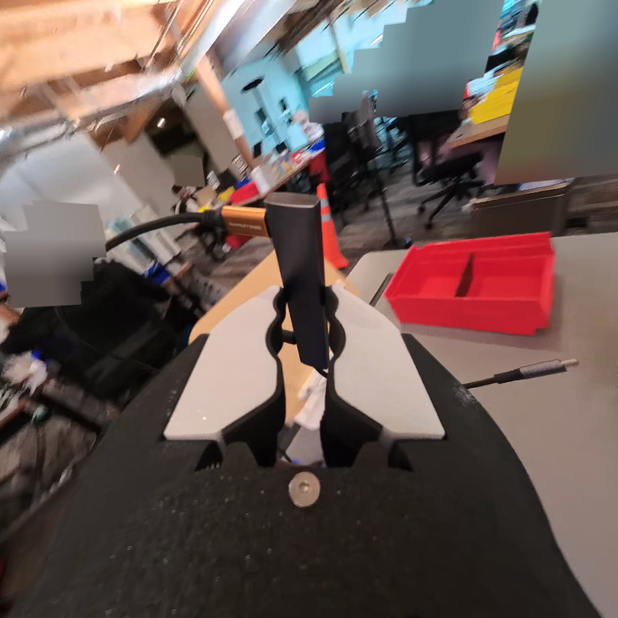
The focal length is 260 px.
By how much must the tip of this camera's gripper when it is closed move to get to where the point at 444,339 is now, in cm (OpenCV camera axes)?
(30.1, 7.7, 43.3)

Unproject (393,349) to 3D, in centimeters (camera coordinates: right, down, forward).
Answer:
(2.8, 1.4, 8.7)

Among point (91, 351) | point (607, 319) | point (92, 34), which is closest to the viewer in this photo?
point (607, 319)

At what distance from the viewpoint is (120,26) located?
12.925 feet

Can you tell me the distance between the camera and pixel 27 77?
11.010 feet

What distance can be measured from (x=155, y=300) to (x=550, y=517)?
2035mm

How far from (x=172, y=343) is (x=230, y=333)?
1.78 meters

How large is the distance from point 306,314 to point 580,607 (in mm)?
112

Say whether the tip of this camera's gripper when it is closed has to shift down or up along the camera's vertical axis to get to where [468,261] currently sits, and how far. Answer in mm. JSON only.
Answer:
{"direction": "up", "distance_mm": 102}

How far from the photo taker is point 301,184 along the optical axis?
4648mm

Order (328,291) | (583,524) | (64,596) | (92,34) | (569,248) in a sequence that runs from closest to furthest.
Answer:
(64,596)
(328,291)
(583,524)
(569,248)
(92,34)

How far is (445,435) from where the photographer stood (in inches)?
2.44

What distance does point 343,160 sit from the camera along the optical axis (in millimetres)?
2952

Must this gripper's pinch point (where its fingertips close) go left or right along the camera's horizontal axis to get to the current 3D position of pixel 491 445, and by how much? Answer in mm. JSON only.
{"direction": "right", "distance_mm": 44}

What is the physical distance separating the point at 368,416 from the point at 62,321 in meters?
1.66

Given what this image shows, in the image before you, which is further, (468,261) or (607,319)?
(468,261)

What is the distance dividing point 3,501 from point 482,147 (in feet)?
13.84

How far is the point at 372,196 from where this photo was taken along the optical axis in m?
3.49

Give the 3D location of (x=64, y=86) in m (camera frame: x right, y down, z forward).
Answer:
(-3.654, -3.331, 3.875)

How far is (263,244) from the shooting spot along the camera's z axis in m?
4.09

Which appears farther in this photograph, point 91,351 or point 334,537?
point 91,351

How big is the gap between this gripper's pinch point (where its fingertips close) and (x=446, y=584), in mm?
118

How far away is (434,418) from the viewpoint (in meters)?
0.07

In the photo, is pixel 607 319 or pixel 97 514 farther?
pixel 607 319

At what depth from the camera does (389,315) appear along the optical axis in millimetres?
709

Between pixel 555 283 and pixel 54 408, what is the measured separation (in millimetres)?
2667

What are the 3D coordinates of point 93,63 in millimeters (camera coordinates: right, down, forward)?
(-3141, -3578, 3780)
